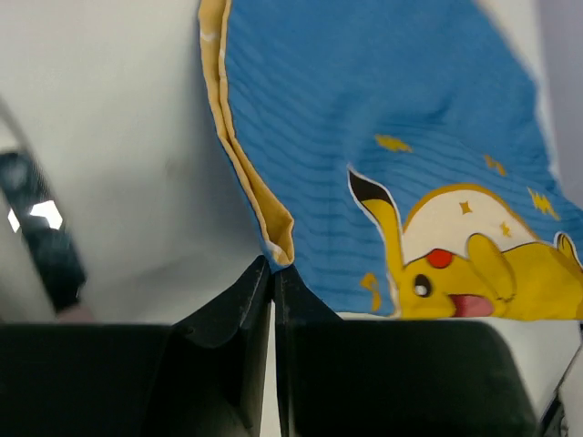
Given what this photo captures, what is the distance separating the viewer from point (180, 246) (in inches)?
7.71

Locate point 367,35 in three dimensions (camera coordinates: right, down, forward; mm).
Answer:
(67, -158, 295)

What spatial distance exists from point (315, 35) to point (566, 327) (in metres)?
0.627

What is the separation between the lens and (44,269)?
0.157 metres

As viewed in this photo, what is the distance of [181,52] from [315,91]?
0.326 ft

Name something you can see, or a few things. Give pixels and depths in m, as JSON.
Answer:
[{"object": "yellow-edged hem", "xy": [281, 244], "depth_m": 0.142}]

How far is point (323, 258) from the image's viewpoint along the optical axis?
236 millimetres

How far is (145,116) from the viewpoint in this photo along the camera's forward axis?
186 millimetres

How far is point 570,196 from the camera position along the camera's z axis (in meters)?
0.616

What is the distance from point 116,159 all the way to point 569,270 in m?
0.400

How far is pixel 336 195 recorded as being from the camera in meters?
0.250

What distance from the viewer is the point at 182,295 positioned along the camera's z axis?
196 mm

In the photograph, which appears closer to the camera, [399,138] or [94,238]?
[94,238]

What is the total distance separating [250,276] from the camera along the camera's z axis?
4.75 inches

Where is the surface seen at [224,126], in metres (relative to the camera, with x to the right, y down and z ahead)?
(-0.031, -0.048, 0.175)

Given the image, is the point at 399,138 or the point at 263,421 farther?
the point at 399,138

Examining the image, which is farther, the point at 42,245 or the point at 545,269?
the point at 545,269

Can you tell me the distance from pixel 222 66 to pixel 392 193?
15.5 centimetres
